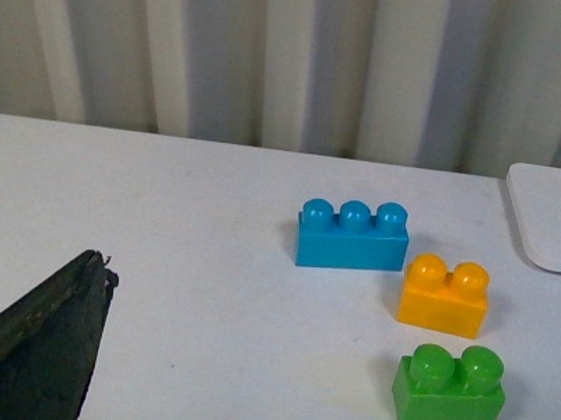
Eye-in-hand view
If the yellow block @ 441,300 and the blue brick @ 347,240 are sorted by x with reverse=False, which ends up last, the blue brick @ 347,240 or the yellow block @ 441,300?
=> the yellow block
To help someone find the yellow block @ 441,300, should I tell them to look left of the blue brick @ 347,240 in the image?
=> no
